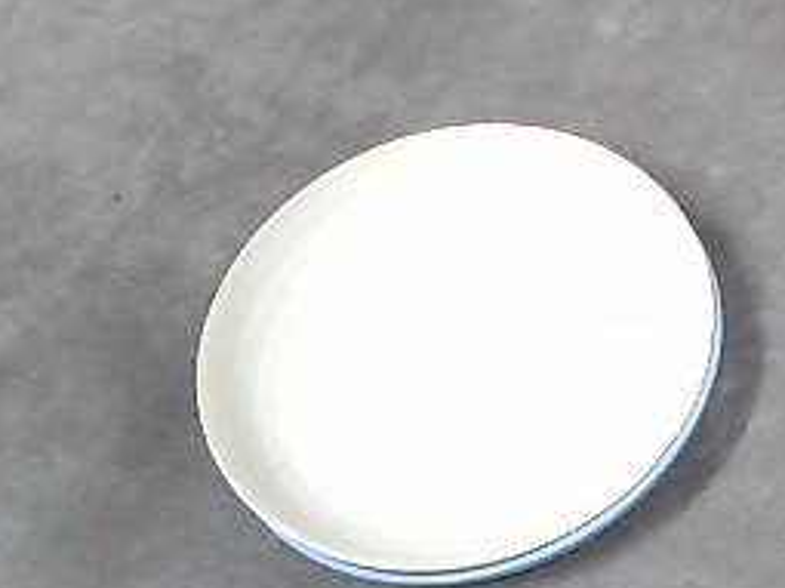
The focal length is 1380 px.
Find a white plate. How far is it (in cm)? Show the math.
Position in the image: (454, 346)
Edge pixels: (277, 535), (642, 169)
Size in the image = √((642 − 277)² + (535 − 169)²) = 517 px
True size ≈ 20.3 cm
Distance from the camera = focal length × true size / size in the image = 1380 × 20.3 / 517 = 54.2 cm
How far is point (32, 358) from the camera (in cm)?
62.0
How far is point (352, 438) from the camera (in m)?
0.540
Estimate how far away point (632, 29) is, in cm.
64.4
